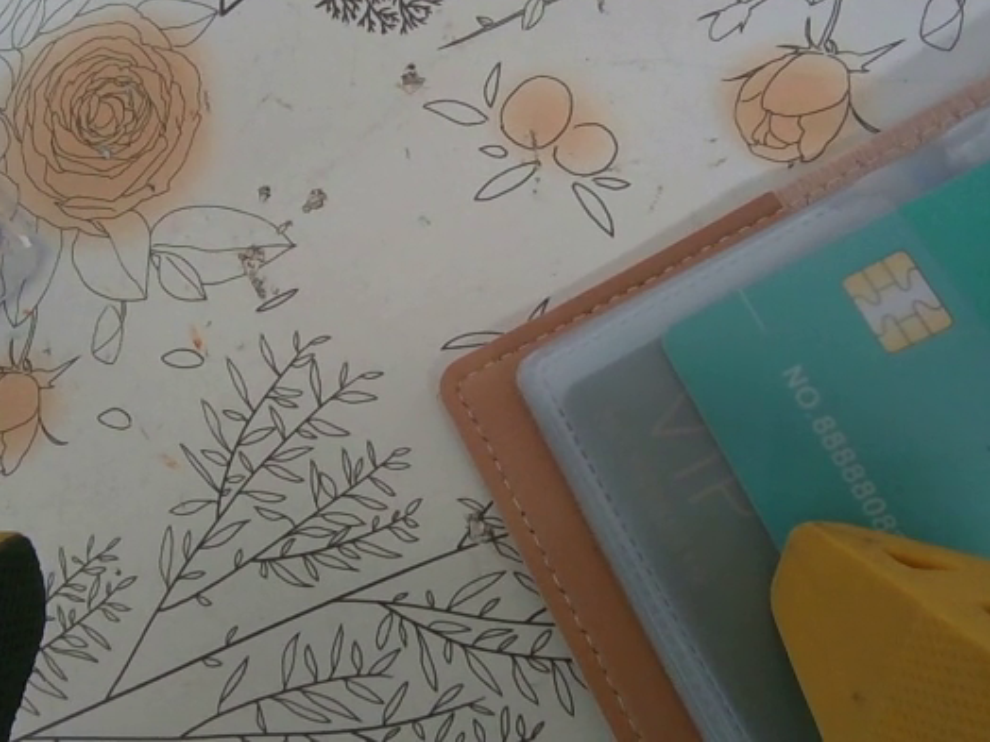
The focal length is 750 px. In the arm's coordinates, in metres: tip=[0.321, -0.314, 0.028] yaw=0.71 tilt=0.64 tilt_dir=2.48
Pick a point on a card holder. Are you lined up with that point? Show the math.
Card holder: pixel (658, 690)
Spot straight below the gripper: (428, 540)
Gap right in the image ≈ 0.032 m
Gap up in the image ≈ -0.020 m
Image right, in the arm's axes = (cos(yaw), sin(yaw)) = (cos(0.71), sin(0.71)) = (0.758, 0.652)
Image up, in the arm's axes = (-sin(yaw), cos(yaw)) = (-0.652, 0.758)
Move = gap right × image right + gap up × image up = 0.032 × (0.758, 0.652) + (-0.020) × (-0.652, 0.758) = (0.037, 0.006) m
Target = tip + move = (0.321, -0.314) + (0.037, 0.006) = (0.358, -0.308) m
Length of the move = √(0.037² + 0.006²) = 0.037 m
Lined up (within 0.02 m)? 0.037 ≥ 0.02, so no
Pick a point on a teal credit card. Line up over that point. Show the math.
Teal credit card: pixel (843, 378)
Spot straight below the gripper: (428, 540)
Gap right in the image ≈ 0.056 m
Gap up in the image ≈ 0.023 m
Image right, in the arm's axes = (cos(yaw), sin(yaw)) = (cos(0.71), sin(0.71)) = (0.758, 0.652)
Image up, in the arm's axes = (-sin(yaw), cos(yaw)) = (-0.652, 0.758)
Move = gap right × image right + gap up × image up = 0.056 × (0.758, 0.652) + 0.023 × (-0.652, 0.758) = (0.027, 0.054) m
Target = tip + move = (0.321, -0.314) + (0.027, 0.054) = (0.348, -0.260) m
Length of the move = √(0.027² + 0.054²) = 0.060 m
Lined up before moving (within 0.02 m)? 0.060 ≥ 0.02, so no
